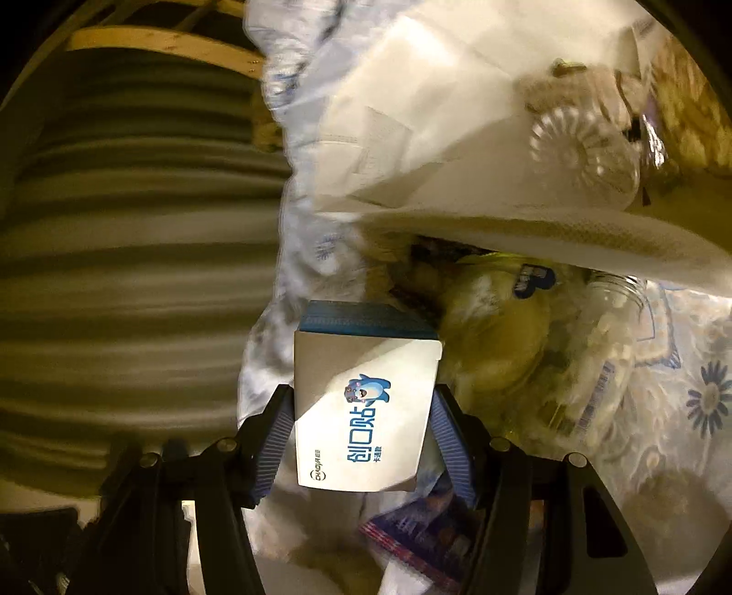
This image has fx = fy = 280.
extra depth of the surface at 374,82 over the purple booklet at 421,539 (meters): 0.079
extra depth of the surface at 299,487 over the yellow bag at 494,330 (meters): 0.106
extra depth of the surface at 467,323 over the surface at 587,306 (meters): 0.043
